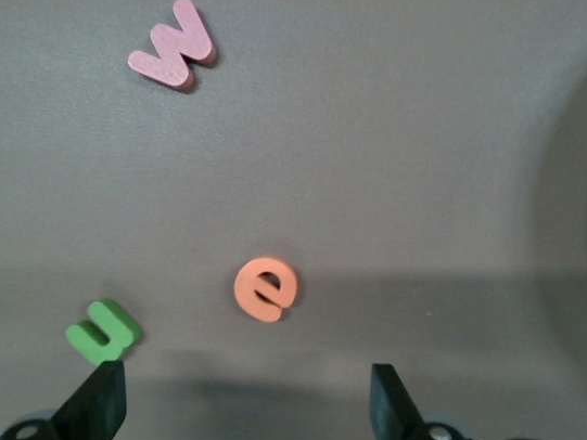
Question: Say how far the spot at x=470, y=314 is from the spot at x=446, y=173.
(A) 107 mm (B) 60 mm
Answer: B

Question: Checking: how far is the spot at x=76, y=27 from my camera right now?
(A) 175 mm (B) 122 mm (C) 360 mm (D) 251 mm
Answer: A

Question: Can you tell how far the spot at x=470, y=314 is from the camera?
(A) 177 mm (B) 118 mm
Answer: A

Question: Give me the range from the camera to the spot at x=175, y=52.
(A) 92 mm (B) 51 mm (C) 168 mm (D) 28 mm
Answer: C

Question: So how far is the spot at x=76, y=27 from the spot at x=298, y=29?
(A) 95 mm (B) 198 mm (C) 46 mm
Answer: A

